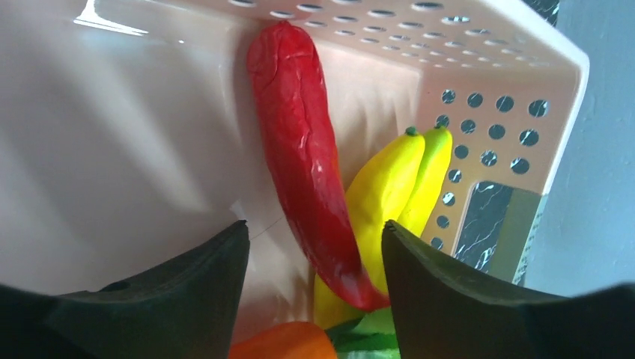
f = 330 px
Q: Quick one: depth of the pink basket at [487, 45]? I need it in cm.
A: 12.0 cm.
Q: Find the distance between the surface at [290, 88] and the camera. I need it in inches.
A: 4.5 in.
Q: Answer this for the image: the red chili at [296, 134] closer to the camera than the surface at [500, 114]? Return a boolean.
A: True
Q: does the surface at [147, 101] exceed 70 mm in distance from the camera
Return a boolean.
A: True
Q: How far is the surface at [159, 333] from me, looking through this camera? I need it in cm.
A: 6.6 cm.
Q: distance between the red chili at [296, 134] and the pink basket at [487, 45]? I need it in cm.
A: 7.9 cm.
